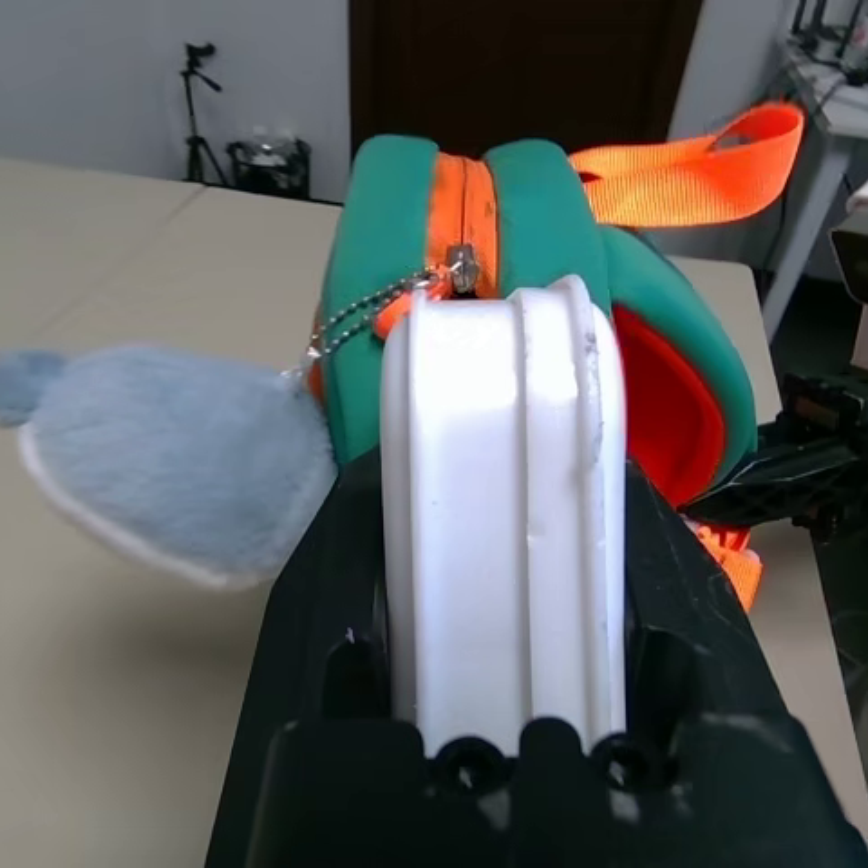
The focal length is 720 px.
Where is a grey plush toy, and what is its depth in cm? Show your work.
Pixel: (188, 460)
Opposite edges: (110, 543), (185, 353)
Size in pixels = sqrt((185 - 110)**2 + (543 - 353)**2) = 204 px
Actual size ~ 5.7 cm
Distance = focal length * actual size / size in pixels = 720 * 5.7 / 204 = 20.1 cm
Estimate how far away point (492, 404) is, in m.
0.083
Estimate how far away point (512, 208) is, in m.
0.201
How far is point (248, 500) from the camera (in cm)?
19.5
